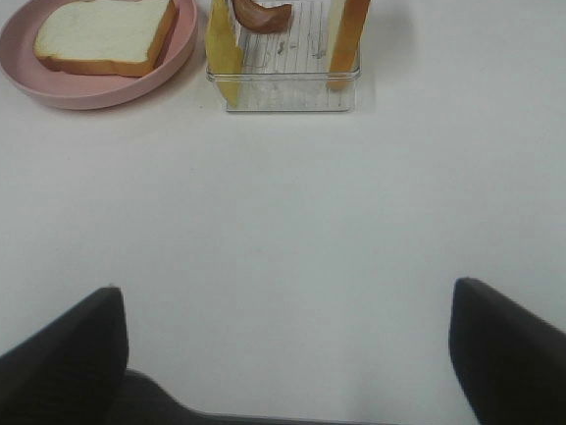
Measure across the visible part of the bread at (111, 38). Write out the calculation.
True size ≈ 13.0 cm
Opposite edges: (34, 42), (166, 36)
Apparent size = √((166 − 34)² + (42 − 36)²) = 132 px
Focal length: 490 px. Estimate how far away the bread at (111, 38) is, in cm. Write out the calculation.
Distance = focal length × true size ÷ apparent size = 490 × 13.0 ÷ 132 = 48.3 cm
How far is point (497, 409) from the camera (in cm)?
9.9
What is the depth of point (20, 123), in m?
0.469
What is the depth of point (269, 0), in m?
0.549
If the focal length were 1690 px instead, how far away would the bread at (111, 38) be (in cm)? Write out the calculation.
Distance = focal length × true size ÷ apparent size = 1690 × 13.0 ÷ 132 = 166.4 cm
